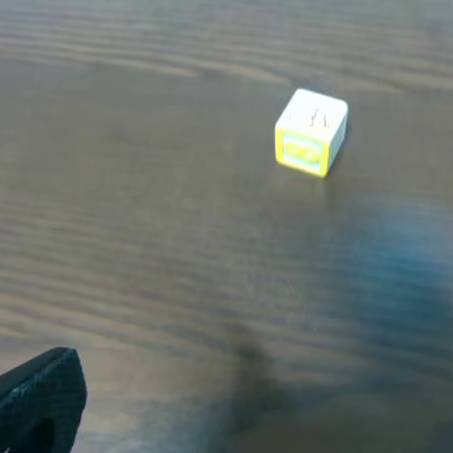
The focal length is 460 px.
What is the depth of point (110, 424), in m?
0.185
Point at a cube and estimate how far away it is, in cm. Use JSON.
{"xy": [309, 127], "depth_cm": 23.4}
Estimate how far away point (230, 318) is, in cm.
21.0
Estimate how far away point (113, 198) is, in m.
0.248
